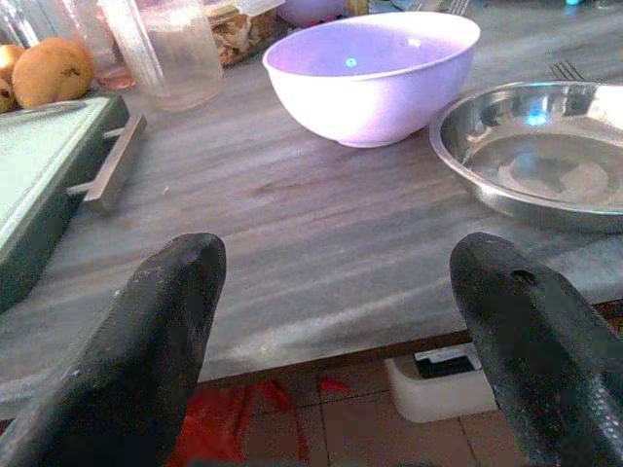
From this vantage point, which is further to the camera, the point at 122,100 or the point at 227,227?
the point at 122,100

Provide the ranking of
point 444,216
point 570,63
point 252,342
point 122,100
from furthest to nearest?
point 122,100 → point 570,63 → point 444,216 → point 252,342

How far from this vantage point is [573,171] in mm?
209

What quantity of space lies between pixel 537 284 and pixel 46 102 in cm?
48.4

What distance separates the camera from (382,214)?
0.686 ft

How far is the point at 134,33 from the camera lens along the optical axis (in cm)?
33.2

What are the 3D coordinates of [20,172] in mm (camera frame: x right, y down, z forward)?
(-204, -40, 275)

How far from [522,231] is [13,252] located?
25.5 centimetres

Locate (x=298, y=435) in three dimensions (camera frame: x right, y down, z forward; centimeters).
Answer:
(-2.6, 39.3, 74.5)

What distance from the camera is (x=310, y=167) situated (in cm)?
25.6

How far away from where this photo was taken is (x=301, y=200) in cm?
23.0

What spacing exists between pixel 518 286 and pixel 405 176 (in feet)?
0.54

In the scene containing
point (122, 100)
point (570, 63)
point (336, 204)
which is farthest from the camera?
point (122, 100)

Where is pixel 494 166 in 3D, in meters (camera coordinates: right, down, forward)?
(0.103, -0.036, 0.221)

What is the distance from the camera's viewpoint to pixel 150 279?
7.1cm

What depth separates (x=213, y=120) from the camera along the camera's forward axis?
0.35 m

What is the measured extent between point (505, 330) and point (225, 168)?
23.0 cm

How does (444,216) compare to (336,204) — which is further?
(336,204)

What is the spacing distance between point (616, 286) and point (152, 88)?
1.233ft

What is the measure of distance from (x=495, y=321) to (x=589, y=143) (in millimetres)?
202

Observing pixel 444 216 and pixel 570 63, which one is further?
pixel 570 63

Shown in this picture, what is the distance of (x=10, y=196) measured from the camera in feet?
0.82

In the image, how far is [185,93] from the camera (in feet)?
1.22
